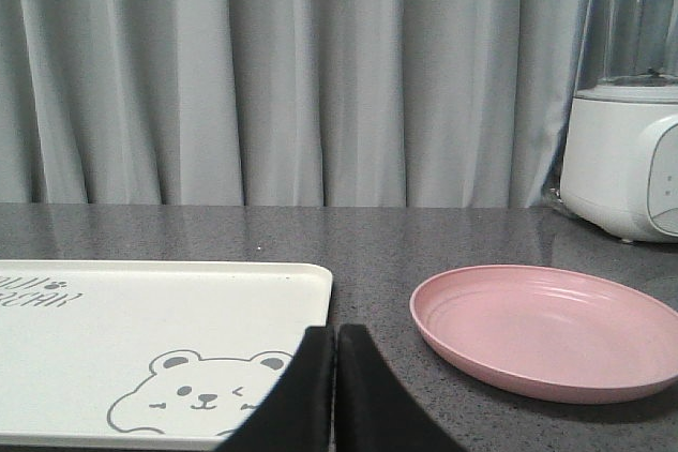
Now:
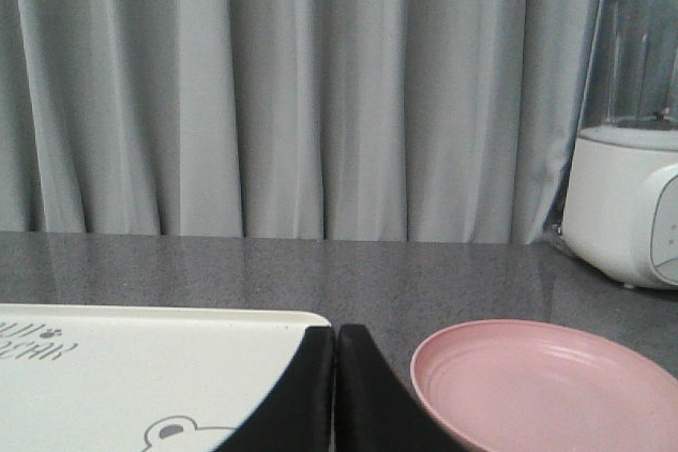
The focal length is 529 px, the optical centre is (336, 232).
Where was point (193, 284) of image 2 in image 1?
[194, 245]
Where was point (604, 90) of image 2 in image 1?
[601, 50]
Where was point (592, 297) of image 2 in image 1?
[590, 251]
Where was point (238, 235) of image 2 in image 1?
[238, 202]
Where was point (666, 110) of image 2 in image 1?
[662, 69]
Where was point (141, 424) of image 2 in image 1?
[146, 357]
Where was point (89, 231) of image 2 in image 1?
[91, 202]
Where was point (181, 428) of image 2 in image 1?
[185, 360]
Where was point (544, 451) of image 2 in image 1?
[542, 374]
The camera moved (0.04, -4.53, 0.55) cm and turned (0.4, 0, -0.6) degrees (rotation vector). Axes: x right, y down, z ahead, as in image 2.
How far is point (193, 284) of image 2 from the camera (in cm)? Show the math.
Match in image 1: (194, 245)
Lens distortion: small
With the camera's turn undone = (194, 245) rotated by (-0.4, 0, 0.6) degrees = (194, 247)
Disparity in y = 247 − 284 = -37 px
Pixels from centre = 247 − 232 = 15 px
Depth = (focal length × move down − pixels from centre × move ahead) / disparity = (529 × (-4.53) − 15 × 0.55) / (-37) = (-2396.37 − 8.25) / (-37) = -2404.62 / (-37) = 65.0 cm
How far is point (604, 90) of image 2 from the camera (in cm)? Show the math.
Match in image 1: (601, 50)
Lens distortion: small
With the camera's turn undone = (601, 50) rotated by (-0.4, 0, 0.6) degrees = (602, 57)
Disparity in y = 57 − 90 = -33 px
Pixels from centre = 57 − 232 = -175 px
Depth = (focal length × move down − pixels from centre × move ahead) / disparity = (529 × (-4.53) − (-175) × 0.55) / (-33) = (-2396.37 − (-96.25)) / (-33) = -2300.12 / (-33) = 69.7 cm
